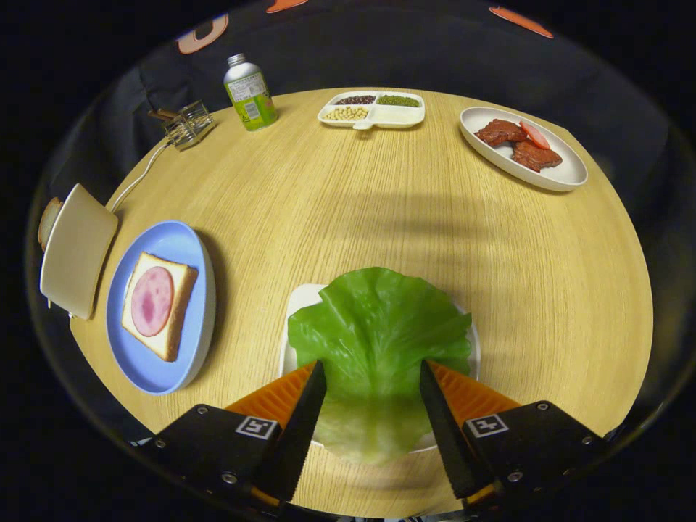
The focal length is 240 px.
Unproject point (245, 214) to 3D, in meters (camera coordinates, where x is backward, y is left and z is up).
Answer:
(-0.243, 0.114, 0.059)

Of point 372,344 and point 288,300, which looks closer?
point 372,344

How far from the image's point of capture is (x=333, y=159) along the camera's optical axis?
25.9 centimetres

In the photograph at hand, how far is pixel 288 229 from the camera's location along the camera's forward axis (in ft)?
0.727

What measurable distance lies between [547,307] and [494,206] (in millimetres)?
122

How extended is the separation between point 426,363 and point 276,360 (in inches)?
4.48

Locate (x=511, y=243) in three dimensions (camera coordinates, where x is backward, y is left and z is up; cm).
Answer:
(-17.8, -14.6, 2.0)

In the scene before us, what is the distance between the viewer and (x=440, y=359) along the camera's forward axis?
131mm

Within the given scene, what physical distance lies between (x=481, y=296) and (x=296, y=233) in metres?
0.172

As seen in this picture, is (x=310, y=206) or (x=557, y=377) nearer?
(x=557, y=377)

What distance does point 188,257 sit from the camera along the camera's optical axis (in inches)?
8.36

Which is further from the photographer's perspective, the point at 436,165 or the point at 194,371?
the point at 436,165

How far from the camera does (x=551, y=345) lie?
13.0cm

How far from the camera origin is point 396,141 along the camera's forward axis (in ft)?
0.848

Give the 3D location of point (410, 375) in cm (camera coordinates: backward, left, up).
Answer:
(-12.7, -3.7, -8.1)

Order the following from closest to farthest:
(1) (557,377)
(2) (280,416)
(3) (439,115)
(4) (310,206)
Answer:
(2) (280,416)
(1) (557,377)
(4) (310,206)
(3) (439,115)

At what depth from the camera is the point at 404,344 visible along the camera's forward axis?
132 mm

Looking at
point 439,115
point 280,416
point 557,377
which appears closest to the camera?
point 280,416

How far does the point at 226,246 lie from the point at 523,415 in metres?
0.274

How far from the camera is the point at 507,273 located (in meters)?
0.167

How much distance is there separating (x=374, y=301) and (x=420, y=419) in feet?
0.310

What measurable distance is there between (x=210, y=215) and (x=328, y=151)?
0.172m

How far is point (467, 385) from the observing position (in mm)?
95
